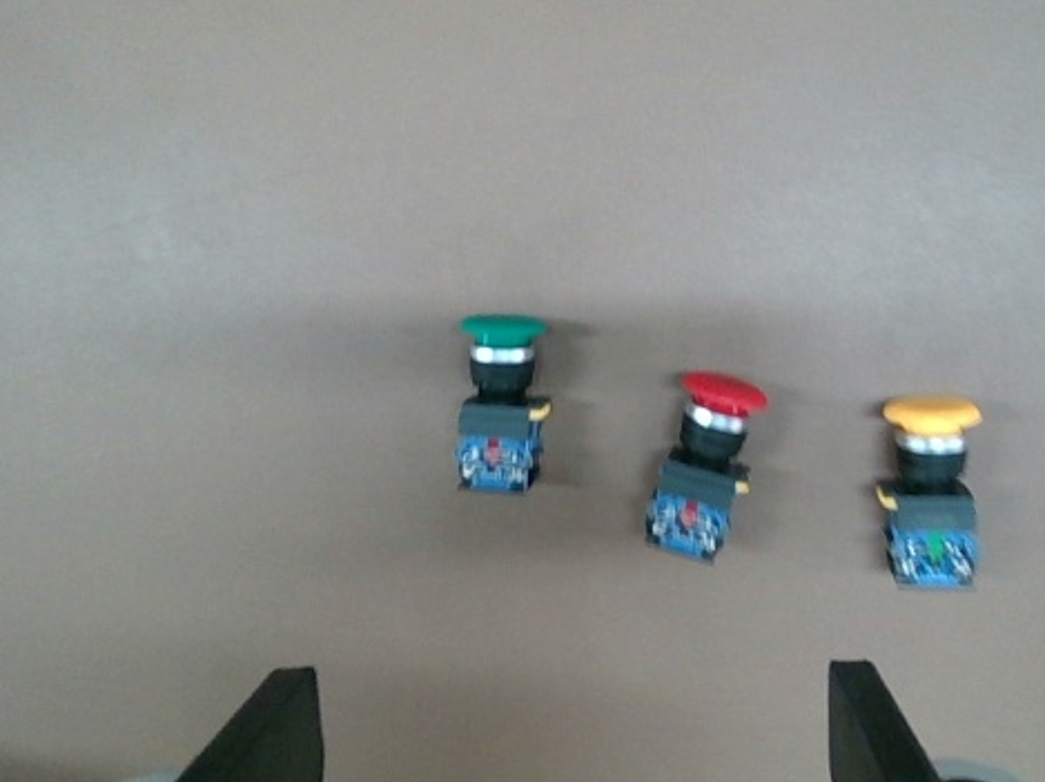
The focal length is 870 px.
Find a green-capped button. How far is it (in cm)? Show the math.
Pixel: (495, 328)
Edge pixels: (464, 331), (544, 331)
Size in pixels = 544 - 464 = 80 px
True size ≈ 3.5 cm
Distance from the camera = focal length * true size / size in pixels = 870 * 3.5 / 80 = 38.1 cm
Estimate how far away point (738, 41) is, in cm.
37.6
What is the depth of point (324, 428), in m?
0.42
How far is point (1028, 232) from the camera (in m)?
0.37
